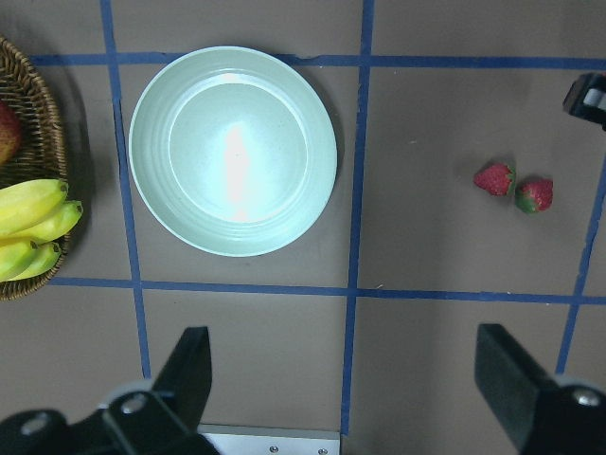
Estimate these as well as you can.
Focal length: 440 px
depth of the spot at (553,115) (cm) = 41
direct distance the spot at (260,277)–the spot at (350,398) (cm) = 19
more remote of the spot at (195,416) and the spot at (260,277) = spot at (260,277)
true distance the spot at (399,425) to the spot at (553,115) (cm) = 38
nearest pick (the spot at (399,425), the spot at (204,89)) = spot at (204,89)
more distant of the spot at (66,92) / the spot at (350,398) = spot at (350,398)
